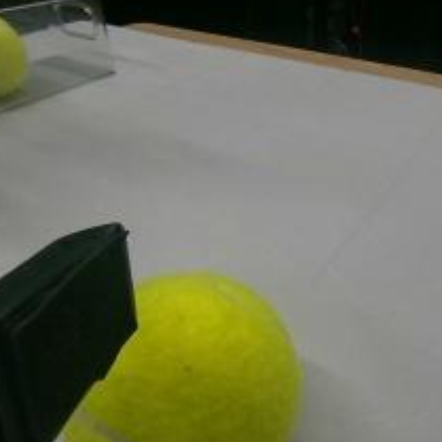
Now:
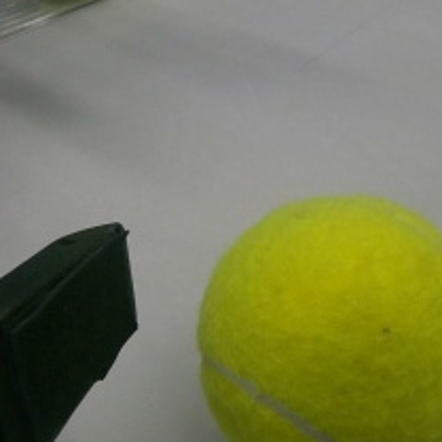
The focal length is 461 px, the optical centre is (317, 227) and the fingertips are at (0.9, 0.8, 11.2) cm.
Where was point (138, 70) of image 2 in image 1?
[55, 166]
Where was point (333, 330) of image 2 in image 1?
[148, 370]
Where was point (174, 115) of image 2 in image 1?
[82, 204]
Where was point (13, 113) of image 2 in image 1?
out of view
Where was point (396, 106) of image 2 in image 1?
[279, 193]
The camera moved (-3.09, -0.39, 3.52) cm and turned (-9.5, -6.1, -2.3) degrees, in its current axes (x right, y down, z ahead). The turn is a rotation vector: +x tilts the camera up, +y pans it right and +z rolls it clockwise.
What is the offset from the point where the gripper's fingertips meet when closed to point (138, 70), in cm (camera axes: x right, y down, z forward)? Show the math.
Same point in image 1: (55, 166)
Lens distortion: small
Corrected for the turn = (55, 166) rotated by (9.5, 6.1, 2.3) degrees = (112, 82)
Shift in x = 112 − 138 = -26 px
Pixels from centre = 112 − 317 = -205 px
Depth = (focal length × move right − pixels from centre × move ahead) / shift = (461 × (-3.09) − (-205) × 3.52) / (-26) = (-1424.49 − (-721.6)) / (-26) = -702.89 / (-26) = 27.0 cm
Right of the camera = (x − centre x) × depth / focal length = (138 − 317) × 27.0 / 461 = -10.5 cm
Down from the camera = (y − centre y) × depth / focal length = (70 − 227) × 27.0 / 461 = -9.2 cm
From the fingertips = (right, down, depth) − fingertips = (-10.5, -9.2, 27.0) − (0.9, 0.8, 11.2) = (-11.4, -10.0, 15.8) cm
If I closed now, would that point be between the fingertips? no
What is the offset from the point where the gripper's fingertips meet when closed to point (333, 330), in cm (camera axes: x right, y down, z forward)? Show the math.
Same point in image 1: (148, 370)
Lens distortion: small
Corrected for the turn = (148, 370) rotated by (9.5, 6.1, 2.3) degrees = (203, 281)
Shift in x = 203 − 333 = -130 px
Pixels from centre = 203 − 317 = -114 px
Depth = (focal length × move right − pixels from centre × move ahead) / shift = (461 × (-3.09) − (-114) × 3.52) / (-130) = (-1424.49 − (-401.28)) / (-130) = -1023.21 / (-130) = 7.9 cm
Right of the camera = (x − centre x) × depth / focal length = (333 − 317) × 7.9 / 461 = 0.3 cm
Down from the camera = (y − centre y) × depth / focal length = (330 − 227) × 7.9 / 461 = 1.8 cm
From the fingertips = (right, down, depth) − fingertips = (0.3, 1.8, 7.9) − (0.9, 0.8, 11.2) = (-0.6, 1.0, -3.3) cm
If I closed now, would that point be between the fingertips? maybe
